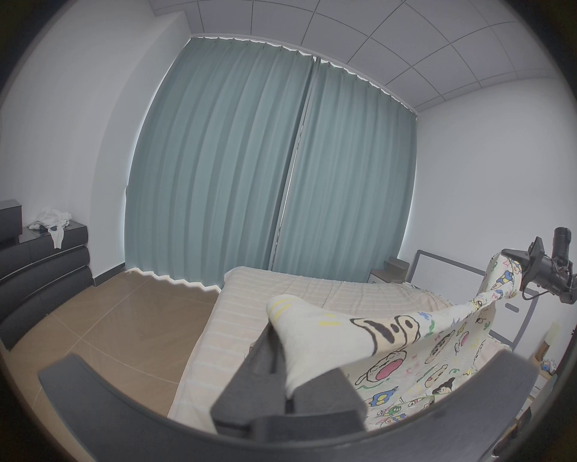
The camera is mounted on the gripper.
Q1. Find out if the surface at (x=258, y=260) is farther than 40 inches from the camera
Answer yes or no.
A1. yes

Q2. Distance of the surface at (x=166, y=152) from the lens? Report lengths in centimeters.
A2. around 115.4 centimeters

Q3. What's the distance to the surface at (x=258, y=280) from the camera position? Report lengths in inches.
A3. around 42.8 inches

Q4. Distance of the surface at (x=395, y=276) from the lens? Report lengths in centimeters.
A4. around 171.3 centimeters

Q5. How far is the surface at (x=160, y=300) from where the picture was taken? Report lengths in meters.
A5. around 1.069 meters

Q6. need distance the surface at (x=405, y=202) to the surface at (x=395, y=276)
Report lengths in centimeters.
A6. around 98.3 centimeters

